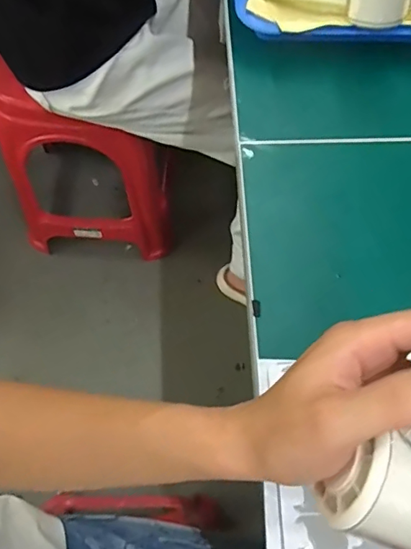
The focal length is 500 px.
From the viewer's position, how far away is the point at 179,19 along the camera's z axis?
0.837m

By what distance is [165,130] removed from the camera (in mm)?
851

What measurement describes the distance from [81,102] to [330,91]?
0.406m

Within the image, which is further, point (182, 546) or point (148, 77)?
point (148, 77)

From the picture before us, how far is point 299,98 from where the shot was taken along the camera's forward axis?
0.535 meters

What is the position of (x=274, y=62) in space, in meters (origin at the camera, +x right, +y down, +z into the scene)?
(0.071, -0.217, 0.521)

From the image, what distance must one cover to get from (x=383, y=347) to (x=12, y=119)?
832 millimetres

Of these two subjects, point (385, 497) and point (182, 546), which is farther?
point (182, 546)

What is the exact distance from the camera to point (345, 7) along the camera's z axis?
0.488m

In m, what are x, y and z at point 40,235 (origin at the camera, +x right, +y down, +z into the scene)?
(-0.369, -0.085, 1.122)

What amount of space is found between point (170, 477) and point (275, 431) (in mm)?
80

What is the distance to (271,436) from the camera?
0.727ft

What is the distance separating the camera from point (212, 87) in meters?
0.777

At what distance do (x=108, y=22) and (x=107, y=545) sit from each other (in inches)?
26.77

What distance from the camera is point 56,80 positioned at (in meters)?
0.775

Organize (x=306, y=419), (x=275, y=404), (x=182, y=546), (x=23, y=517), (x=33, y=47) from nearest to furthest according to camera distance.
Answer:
(x=306, y=419) → (x=275, y=404) → (x=23, y=517) → (x=182, y=546) → (x=33, y=47)

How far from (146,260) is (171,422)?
97.1 centimetres

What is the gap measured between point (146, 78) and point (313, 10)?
0.314 meters

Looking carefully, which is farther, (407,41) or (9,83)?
(9,83)

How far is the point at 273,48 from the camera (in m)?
0.511

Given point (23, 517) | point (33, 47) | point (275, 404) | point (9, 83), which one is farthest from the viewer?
point (9, 83)

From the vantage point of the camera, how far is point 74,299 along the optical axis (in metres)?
1.196

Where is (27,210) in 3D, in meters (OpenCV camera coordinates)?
(-0.381, -0.134, 1.073)
